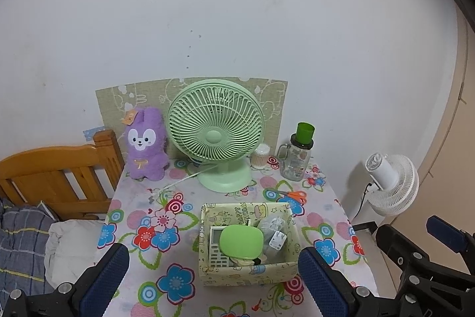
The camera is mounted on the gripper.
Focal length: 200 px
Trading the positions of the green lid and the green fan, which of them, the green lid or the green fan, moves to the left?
The green lid.
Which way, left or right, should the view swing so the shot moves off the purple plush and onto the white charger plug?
Right.
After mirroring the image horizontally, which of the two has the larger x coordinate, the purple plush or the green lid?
The purple plush.
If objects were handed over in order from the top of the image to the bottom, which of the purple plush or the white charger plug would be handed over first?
The purple plush.
